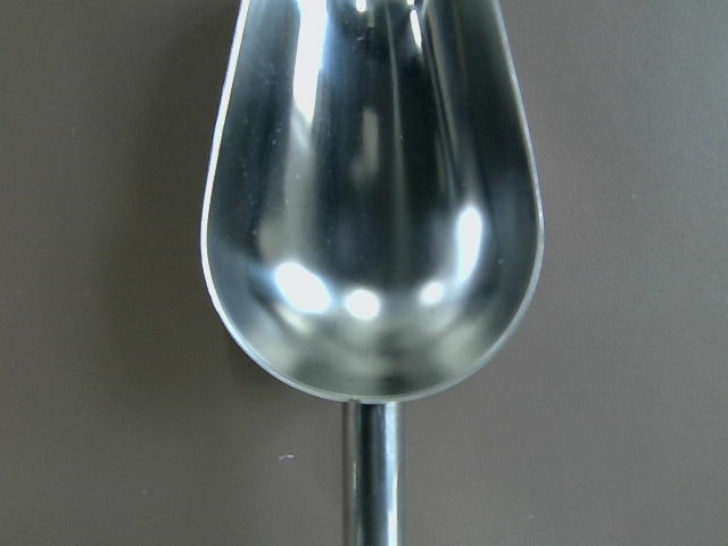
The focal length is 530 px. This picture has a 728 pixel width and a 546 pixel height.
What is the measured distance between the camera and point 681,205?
7.21 inches

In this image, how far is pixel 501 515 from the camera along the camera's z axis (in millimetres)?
201

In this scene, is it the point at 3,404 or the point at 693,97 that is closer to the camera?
the point at 693,97

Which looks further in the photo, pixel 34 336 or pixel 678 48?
pixel 34 336

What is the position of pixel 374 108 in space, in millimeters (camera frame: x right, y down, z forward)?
(3, -47, 153)

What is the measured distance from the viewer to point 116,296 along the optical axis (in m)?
0.194

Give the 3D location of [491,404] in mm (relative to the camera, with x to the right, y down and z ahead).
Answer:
(47, 49, 195)

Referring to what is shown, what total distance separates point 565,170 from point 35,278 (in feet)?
0.641

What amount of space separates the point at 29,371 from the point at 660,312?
0.235 meters

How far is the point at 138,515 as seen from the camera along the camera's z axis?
0.206m

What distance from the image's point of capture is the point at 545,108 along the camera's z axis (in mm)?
180

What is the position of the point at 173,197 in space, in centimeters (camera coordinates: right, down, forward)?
(-6.9, -2.6, 18.8)

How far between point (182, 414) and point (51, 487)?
0.062 m

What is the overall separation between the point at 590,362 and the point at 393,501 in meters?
0.092

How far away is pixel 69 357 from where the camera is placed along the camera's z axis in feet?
0.649

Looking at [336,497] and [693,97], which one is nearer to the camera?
[693,97]

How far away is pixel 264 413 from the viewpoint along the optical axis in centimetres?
19.9

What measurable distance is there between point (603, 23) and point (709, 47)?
37 millimetres

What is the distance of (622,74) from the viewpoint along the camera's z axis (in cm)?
17.8

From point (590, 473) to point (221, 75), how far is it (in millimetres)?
198

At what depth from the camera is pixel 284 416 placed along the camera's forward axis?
199 millimetres
